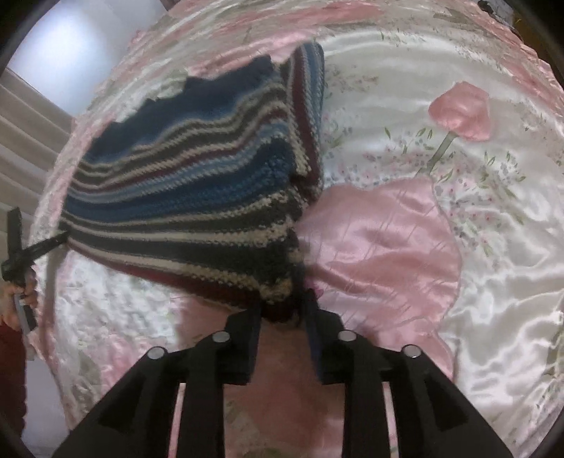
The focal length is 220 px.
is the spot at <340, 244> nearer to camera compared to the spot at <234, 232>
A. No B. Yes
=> B. Yes
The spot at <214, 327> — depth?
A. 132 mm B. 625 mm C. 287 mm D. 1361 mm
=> A. 132 mm
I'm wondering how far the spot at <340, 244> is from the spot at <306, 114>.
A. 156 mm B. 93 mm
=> B. 93 mm
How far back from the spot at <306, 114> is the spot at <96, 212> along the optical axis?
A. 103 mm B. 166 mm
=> A. 103 mm
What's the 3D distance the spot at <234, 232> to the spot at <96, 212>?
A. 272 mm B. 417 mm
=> A. 272 mm
